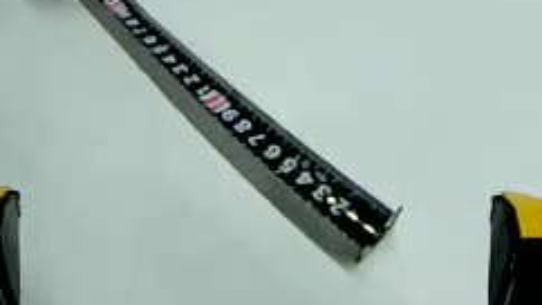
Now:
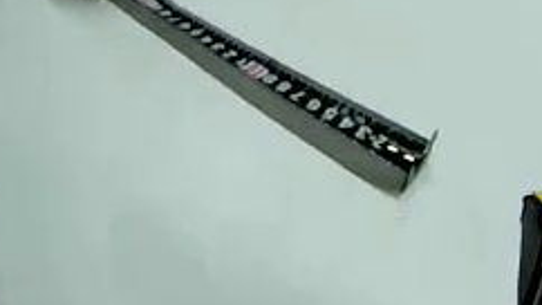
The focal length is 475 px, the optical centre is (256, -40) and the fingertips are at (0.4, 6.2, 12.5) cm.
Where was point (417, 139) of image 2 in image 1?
[380, 209]
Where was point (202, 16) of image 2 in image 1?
[169, 29]
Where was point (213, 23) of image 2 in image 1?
[179, 38]
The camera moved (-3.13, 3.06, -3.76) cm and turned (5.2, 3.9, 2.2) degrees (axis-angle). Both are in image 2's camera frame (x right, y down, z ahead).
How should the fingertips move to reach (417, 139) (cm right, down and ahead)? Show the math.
Same point in image 1: (380, 209)
Lens distortion: too large to triangulate
Depth ≈ 20.0 cm
Right of the camera ≈ 7.4 cm
Down from the camera ≈ 8.3 cm
Offset = (right, down, depth) - fingertips = (7.4, 8.3, 20.0) - (0.4, 6.2, 12.5) = (7.0, 2.1, 7.5) cm
Between the fingers? no
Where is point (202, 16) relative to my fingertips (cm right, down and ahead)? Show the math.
Same point in image 1: (169, 29)
Lens distortion: small
With the camera's turn undone = (169, 29) rotated by (-5.2, -3.9, -2.2) degrees = (137, 79)
Shift in x = 137 - 202 = -65 px
Pixels from centre = 137 - 256 = -119 px
Depth = (focal length × move right - pixels from centre × move ahead) / shift = (475 × (-3.13) - (-119) × (-3.76)) / (-65) = (-1486.75 - 447.44) / (-65) = -1934.19 / (-65) = 29.8 cm
Right of the camera = (x - centre x) × depth / focal length = (202 - 256) × 29.8 / 475 = -3.4 cm
Down from the camera = (y - centre y) × depth / focal length = (16 - (-40)) × 29.8 / 475 = 3.5 cm
Offset = (right, down, depth) - fingertips = (-3.4, 3.5, 29.8) - (0.4, 6.2, 12.5) = (-3.8, -2.7, 17.3) cm
Between the fingers? no
